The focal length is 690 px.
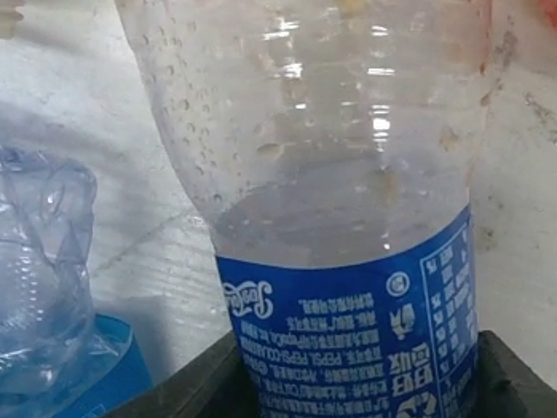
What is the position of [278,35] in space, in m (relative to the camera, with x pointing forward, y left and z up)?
(0.104, -0.001, 0.025)

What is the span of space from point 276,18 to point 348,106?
16mm

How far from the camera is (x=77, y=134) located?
16.8 centimetres

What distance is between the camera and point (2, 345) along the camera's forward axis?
0.454 ft

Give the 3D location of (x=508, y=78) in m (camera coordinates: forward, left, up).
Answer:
(0.154, -0.053, 0.030)

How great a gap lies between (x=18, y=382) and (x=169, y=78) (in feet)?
0.226

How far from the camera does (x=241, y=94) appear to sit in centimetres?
10.8

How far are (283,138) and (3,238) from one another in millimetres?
59

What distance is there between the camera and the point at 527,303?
166mm

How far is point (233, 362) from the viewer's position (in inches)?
4.59

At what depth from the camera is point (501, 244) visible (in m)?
0.163

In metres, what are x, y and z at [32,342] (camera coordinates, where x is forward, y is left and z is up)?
(0.139, 0.046, -0.026)

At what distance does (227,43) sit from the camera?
0.351 ft

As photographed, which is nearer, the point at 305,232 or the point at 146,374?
the point at 305,232

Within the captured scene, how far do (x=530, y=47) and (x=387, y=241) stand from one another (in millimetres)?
76

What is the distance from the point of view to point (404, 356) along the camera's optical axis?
0.107 m

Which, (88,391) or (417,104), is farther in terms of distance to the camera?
(88,391)

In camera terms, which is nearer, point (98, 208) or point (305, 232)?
point (305, 232)

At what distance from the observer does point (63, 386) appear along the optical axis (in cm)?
14.9

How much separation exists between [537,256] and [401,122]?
0.076 metres

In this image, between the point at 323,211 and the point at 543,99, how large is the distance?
78 mm
